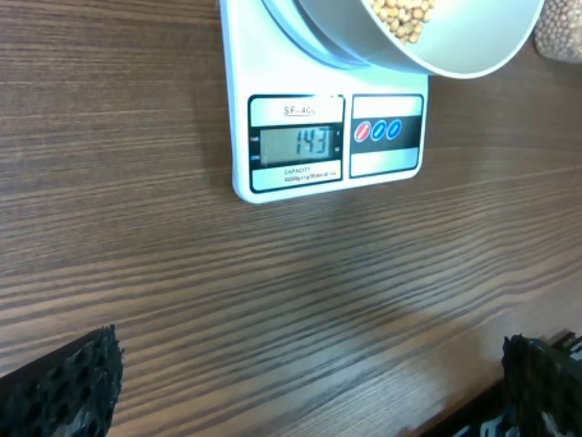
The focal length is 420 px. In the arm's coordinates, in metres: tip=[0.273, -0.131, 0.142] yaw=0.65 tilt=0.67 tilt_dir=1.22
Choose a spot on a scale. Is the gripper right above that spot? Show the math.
Scale: pixel (328, 110)
Going straight down, the gripper lands at: (158, 241)
Error right in the picture ≈ 0.097 m
Error up in the picture ≈ 0.075 m
Picture right, in the arm's axes = (cos(yaw), sin(yaw)) = (cos(0.65), sin(0.65)) = (0.796, 0.605)
Picture up, in the arm's axes = (-sin(yaw), cos(yaw)) = (-0.605, 0.796)
Move = error right * picture right + error up * picture up = 0.097 * (0.796, 0.605) + 0.075 * (-0.605, 0.796) = (0.032, 0.118) m
Goal = tip + move = (0.273, -0.131) + (0.032, 0.118) = (0.305, -0.013) m
Distance to move = sqrt(0.032^2 + 0.118^2) = 0.122 m
Lined up (within 0.02 m)? 0.122 >= 0.02, so no
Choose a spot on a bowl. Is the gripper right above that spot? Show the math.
Bowl: pixel (479, 28)
Going straight down, the gripper lands at: (158, 241)
Error right in the picture ≈ 0.167 m
Error up in the picture ≈ 0.123 m
Picture right, in the arm's axes = (cos(yaw), sin(yaw)) = (cos(0.65), sin(0.65)) = (0.796, 0.605)
Picture up, in the arm's axes = (-sin(yaw), cos(yaw)) = (-0.605, 0.796)
Move = error right * picture right + error up * picture up = 0.167 * (0.796, 0.605) + 0.123 * (-0.605, 0.796) = (0.059, 0.199) m
Goal = tip + move = (0.273, -0.131) + (0.059, 0.199) = (0.332, 0.068) m
Distance to move = sqrt(0.059^2 + 0.199^2) = 0.208 m
Lined up (within 0.02 m)? 0.208 >= 0.02, so no
